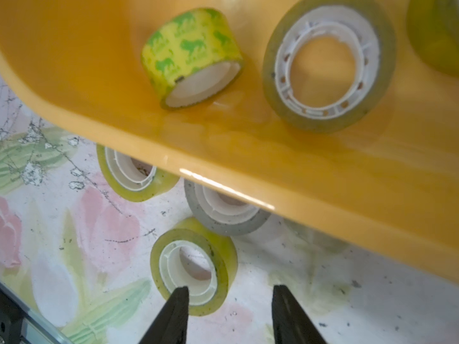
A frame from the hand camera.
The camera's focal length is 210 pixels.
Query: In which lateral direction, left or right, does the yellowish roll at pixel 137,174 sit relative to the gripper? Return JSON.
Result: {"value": "left"}
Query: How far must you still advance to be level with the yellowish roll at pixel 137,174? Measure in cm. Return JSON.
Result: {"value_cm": 5.1}
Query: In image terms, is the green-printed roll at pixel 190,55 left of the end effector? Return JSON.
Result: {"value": true}
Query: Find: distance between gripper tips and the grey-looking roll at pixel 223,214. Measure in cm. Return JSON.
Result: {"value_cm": 3.5}
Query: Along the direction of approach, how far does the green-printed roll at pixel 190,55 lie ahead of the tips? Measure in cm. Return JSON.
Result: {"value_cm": 2.2}
